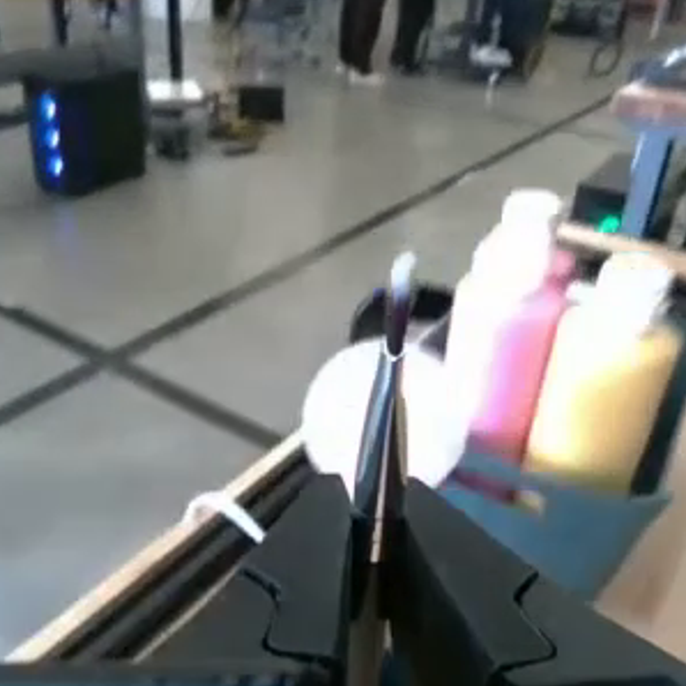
To grasp the yellow bottle located at 613,357, the gripper must open about 0.047 m.
The longest side of the yellow bottle located at 613,357 is approximately 0.103 m.
